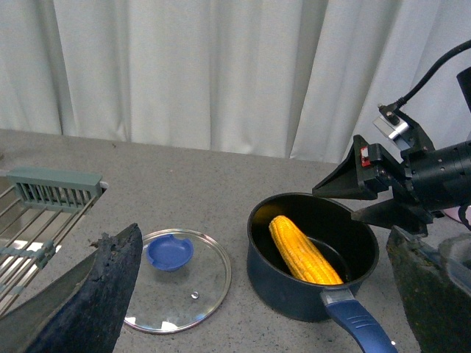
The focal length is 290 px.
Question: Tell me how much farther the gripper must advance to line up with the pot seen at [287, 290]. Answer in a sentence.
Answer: The gripper's remaining advance to be level with the pot seen at [287, 290] is 15.1 centimeters.

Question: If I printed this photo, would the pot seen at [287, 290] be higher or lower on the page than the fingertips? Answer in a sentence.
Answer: The pot seen at [287, 290] is lower in the photo.

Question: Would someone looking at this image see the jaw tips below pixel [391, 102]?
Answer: Yes.

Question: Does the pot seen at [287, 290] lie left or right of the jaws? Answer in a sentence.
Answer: In this image, the pot seen at [287, 290] sits on the gripper's right.

